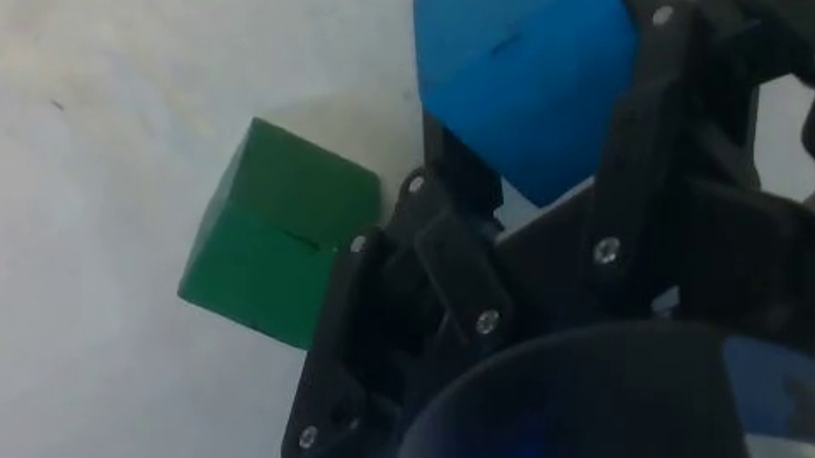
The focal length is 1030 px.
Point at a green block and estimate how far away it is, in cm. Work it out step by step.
Location: (276, 234)
Opposite edges: (240, 322), (323, 149)
Size in pixels = √((323 − 240)² + (322 − 149)²) = 192 px
Actual size ≈ 6.7 cm
Distance = focal length × actual size / size in pixels = 1030 × 6.7 / 192 = 35.9 cm
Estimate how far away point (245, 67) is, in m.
0.352
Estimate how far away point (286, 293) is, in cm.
34.4
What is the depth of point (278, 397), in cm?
45.0
